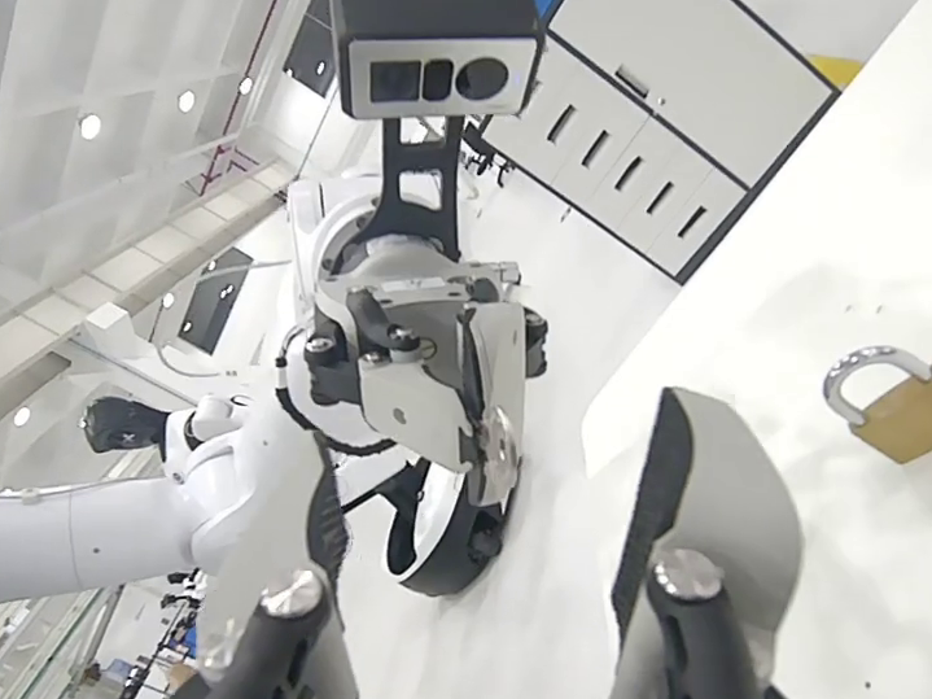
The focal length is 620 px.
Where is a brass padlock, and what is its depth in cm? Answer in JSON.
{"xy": [911, 409], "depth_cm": 25.3}
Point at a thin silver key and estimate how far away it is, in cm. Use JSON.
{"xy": [500, 448], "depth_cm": 17.6}
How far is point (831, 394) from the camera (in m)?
0.258
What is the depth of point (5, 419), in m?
4.694
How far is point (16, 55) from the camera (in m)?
3.642
